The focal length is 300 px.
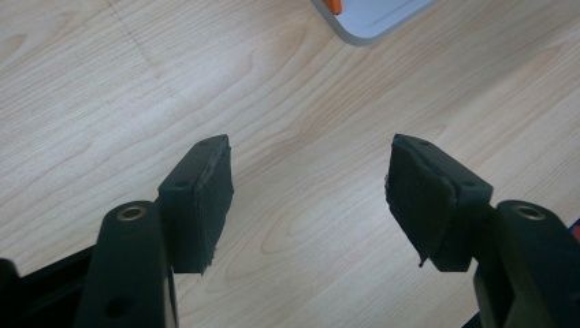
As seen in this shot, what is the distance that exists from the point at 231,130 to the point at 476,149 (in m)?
0.20

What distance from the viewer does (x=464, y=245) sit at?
7.8 cm

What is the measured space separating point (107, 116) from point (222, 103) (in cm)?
8.1

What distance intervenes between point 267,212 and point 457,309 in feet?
0.52

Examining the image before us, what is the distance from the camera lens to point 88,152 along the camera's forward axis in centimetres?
20.4

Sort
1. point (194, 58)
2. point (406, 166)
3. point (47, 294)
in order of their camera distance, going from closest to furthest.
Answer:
point (47, 294), point (406, 166), point (194, 58)

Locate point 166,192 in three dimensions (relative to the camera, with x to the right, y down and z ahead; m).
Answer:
(-0.031, 0.007, 0.075)

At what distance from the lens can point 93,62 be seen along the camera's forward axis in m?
0.21

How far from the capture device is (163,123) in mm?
213

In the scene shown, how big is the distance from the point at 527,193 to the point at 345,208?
6.05 inches

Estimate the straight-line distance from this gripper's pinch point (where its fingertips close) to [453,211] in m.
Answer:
0.05

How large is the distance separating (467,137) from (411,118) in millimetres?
50

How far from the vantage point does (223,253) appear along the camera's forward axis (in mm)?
204

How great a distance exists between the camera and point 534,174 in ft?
0.80

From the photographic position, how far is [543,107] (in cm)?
25.5

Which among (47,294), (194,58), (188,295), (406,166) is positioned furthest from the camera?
(194,58)

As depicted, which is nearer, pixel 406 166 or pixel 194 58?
pixel 406 166

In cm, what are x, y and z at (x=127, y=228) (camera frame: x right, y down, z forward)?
(-3.7, 1.5, 6.8)

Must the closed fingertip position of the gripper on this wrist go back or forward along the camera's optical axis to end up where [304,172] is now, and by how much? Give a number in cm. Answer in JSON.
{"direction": "forward", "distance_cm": 10.8}

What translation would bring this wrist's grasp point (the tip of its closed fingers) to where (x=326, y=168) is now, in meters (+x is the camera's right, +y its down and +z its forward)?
(0.017, 0.001, 0.111)

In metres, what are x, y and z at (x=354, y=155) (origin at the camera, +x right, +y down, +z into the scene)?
(0.049, -0.007, 0.227)

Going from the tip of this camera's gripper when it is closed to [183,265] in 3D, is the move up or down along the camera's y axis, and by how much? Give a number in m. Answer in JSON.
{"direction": "down", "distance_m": 0.026}

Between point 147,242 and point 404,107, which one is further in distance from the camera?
point 404,107

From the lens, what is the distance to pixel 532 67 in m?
0.26

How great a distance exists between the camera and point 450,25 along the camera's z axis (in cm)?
25.7

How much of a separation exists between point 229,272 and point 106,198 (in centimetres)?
9.8

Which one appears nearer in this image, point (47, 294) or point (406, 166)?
point (47, 294)
